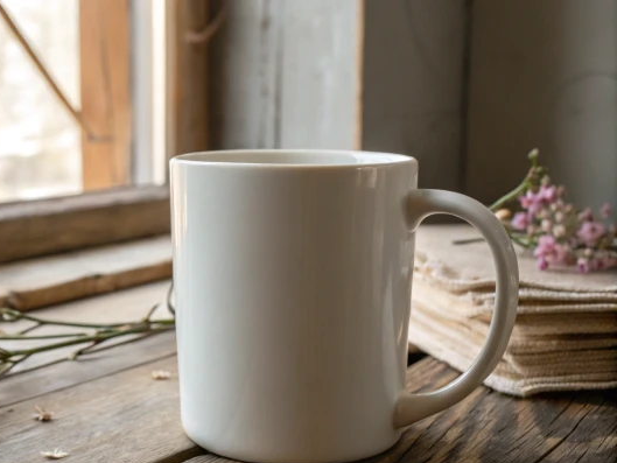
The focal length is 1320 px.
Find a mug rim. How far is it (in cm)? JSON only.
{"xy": [261, 163], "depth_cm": 43.5}
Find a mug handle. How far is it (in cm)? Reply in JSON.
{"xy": [500, 308], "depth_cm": 42.5}
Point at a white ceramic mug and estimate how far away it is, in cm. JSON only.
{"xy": [308, 300], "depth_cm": 41.7}
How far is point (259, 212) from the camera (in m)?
0.41
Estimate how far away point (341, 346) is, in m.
0.42
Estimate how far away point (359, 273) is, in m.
0.42
